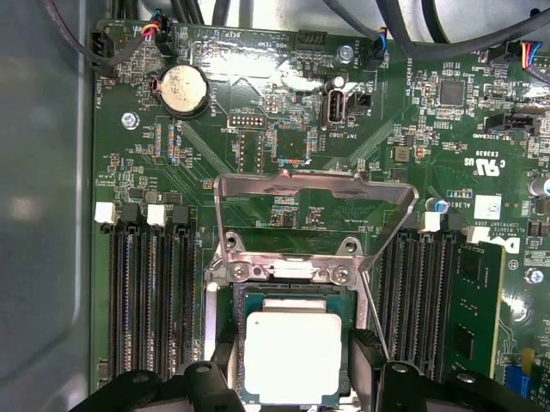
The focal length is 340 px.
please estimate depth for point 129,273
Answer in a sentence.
From where the picture was taken, point 129,273 is about 0.153 m away.
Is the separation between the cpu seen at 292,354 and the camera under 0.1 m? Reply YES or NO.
NO
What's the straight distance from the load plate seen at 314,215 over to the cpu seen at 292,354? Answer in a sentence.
The segment joining the load plate seen at 314,215 and the cpu seen at 292,354 has a length of 0.063 m.
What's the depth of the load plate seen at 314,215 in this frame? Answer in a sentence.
The camera sees the load plate seen at 314,215 at a depth of 0.160 m.
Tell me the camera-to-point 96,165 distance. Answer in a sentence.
From the lens, point 96,165 is about 0.152 m away.
